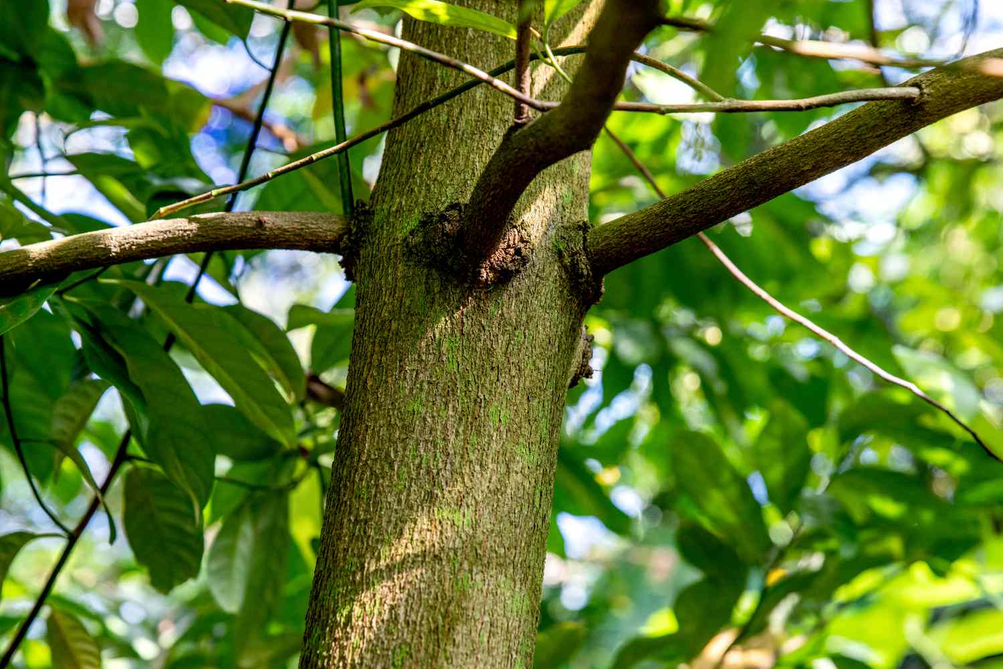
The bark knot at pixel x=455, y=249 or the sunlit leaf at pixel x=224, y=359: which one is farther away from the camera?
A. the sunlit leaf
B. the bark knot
A
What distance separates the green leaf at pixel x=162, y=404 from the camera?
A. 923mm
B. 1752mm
A
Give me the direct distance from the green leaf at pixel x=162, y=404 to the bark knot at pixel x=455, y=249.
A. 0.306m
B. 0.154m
A
